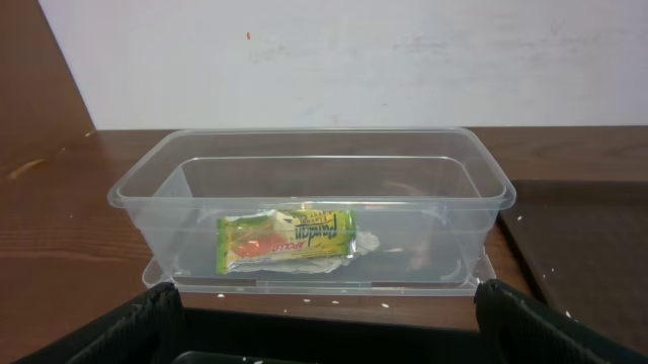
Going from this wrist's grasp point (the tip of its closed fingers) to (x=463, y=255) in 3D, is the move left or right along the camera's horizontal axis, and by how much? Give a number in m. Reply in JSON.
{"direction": "right", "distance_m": 0.117}

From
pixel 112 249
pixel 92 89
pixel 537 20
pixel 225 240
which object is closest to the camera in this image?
pixel 225 240

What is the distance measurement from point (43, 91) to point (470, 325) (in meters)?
0.744

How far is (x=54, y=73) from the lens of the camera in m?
0.593

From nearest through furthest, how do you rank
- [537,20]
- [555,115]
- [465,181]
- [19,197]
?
[465,181] < [19,197] < [537,20] < [555,115]

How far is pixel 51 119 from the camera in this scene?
58.8 centimetres

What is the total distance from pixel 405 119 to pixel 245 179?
34.1 cm

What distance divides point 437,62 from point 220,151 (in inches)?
15.50

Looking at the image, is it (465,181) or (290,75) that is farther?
(290,75)

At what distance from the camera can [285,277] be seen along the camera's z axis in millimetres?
303

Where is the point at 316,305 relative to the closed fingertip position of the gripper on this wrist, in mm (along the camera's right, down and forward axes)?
(-8, 74, 193)

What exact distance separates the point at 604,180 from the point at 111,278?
0.598m

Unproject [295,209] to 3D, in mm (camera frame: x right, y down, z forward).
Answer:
(-24, 21, 256)

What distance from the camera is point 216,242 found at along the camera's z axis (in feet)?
0.947

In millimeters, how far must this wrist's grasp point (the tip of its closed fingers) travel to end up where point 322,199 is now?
155

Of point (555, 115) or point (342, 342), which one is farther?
point (555, 115)

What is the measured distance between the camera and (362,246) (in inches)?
11.00

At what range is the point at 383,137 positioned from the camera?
1.128 feet

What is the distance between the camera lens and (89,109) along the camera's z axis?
65.2 centimetres

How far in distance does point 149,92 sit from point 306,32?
1.063 feet

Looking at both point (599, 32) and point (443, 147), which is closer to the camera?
point (443, 147)

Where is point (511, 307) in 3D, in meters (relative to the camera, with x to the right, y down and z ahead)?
(0.045, 0.030, 0.078)

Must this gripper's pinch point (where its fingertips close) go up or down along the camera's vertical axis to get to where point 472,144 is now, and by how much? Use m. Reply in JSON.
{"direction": "up", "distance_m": 0.071}

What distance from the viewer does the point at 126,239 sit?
1.230 ft

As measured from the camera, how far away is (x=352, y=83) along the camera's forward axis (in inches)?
22.86

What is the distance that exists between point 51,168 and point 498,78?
2.513 ft

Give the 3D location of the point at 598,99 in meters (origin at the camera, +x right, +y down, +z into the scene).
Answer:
(0.468, -0.144, 0.559)
